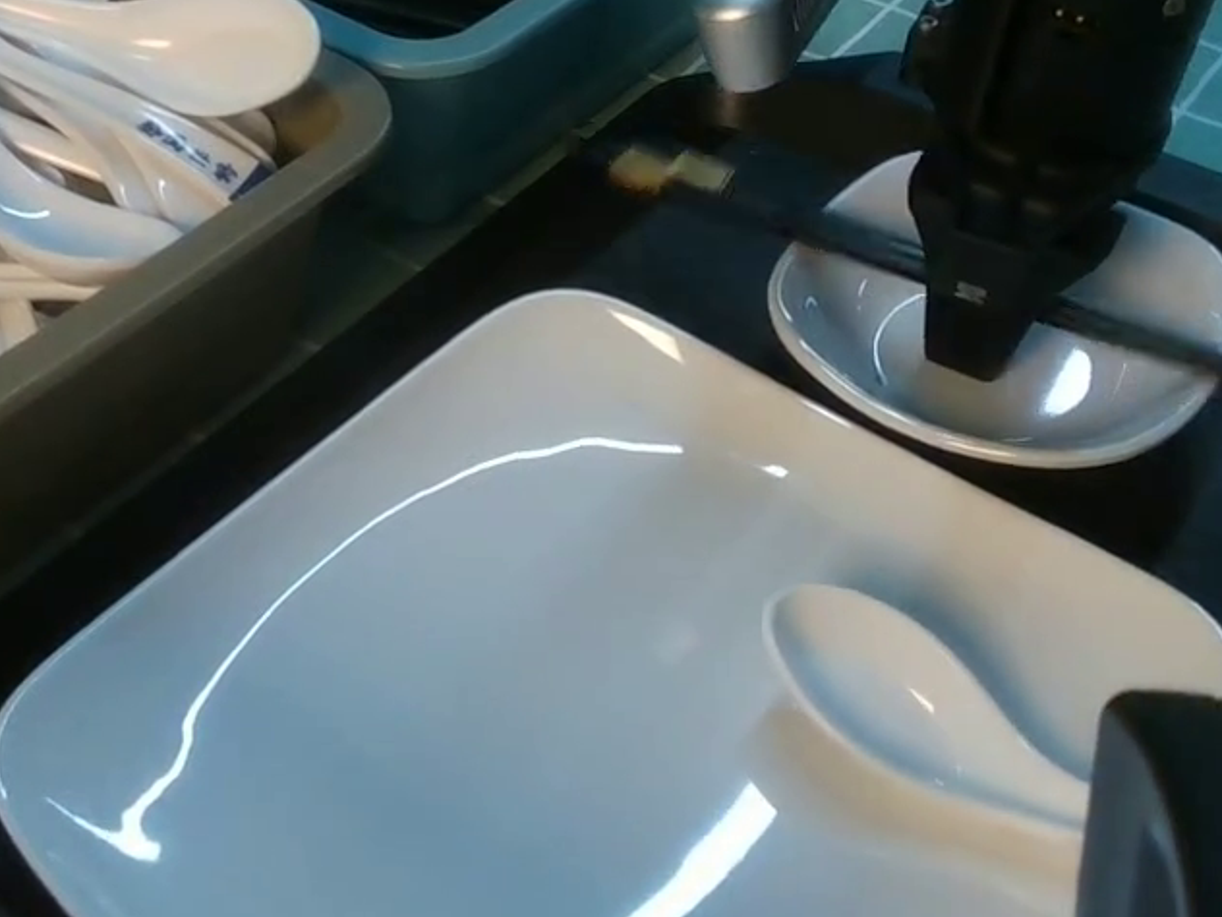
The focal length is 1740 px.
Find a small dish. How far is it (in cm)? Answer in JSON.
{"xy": [1085, 401], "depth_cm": 49.7}
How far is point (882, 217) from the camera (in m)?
0.546
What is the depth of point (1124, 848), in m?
0.109
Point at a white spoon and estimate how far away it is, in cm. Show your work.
Pixel: (888, 691)
Edge pixels: (776, 600), (1060, 827)
Size in the image = √((1060 − 776)² + (827 − 600)²) = 364 px
Real size ≈ 8.9 cm
Depth = focal length × real size / size in the image = 1740 × 8.9 / 364 = 42.5 cm
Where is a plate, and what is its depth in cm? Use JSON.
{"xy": [434, 803], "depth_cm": 41.4}
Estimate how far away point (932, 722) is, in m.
0.434
